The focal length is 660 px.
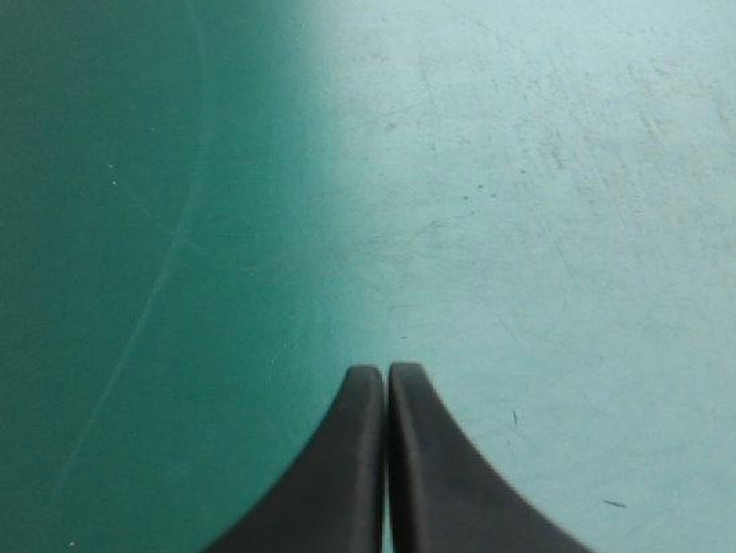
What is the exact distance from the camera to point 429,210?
35.8 cm

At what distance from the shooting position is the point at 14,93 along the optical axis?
41.2cm

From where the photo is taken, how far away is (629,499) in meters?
0.268

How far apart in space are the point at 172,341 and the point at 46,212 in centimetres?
11.2

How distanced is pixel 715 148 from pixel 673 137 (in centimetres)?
2.4

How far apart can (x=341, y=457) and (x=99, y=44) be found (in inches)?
17.16

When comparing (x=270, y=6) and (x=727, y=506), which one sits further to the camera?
(x=270, y=6)

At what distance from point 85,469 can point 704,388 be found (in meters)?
0.264

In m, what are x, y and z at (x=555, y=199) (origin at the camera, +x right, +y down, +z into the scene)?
(0.104, -0.043, 0.364)

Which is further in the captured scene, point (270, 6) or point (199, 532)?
point (270, 6)

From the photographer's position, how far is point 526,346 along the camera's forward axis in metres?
0.308

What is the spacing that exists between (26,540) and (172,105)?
9.94 inches

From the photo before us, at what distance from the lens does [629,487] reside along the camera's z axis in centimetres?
27.0

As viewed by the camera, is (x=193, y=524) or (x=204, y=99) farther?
(x=204, y=99)

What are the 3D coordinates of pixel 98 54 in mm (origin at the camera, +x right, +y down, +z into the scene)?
(-178, -147, 437)

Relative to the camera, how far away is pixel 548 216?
1.168 ft

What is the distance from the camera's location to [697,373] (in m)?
0.301

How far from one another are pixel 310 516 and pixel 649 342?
0.273 metres

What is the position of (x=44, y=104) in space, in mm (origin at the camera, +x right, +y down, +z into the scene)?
(-197, -106, 406)

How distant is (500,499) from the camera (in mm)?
76

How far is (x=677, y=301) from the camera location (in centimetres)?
32.4
